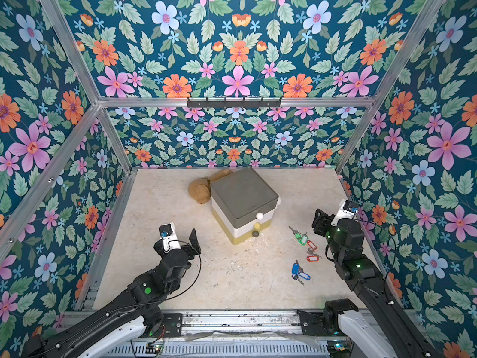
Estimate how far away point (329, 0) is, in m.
0.69
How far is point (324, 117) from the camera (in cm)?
103.1
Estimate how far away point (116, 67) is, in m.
0.85
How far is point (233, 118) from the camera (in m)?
1.04
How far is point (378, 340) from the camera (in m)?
0.54
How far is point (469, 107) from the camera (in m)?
0.61
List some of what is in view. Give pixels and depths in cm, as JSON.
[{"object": "yellow bottom drawer", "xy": [238, 240], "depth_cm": 93.4}, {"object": "brown plush teddy bear", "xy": [199, 188], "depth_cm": 99.3}]
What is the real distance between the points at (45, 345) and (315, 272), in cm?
84.4
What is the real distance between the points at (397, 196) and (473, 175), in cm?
27.1
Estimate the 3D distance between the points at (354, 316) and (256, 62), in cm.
90.2
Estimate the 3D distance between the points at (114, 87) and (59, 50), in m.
0.20
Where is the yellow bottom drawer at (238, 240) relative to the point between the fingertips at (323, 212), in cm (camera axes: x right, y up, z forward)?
-29.9, -13.7, 14.0
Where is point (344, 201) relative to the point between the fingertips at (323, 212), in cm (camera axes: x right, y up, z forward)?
1.2, 4.6, -11.1
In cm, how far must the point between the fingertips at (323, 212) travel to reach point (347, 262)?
24.3
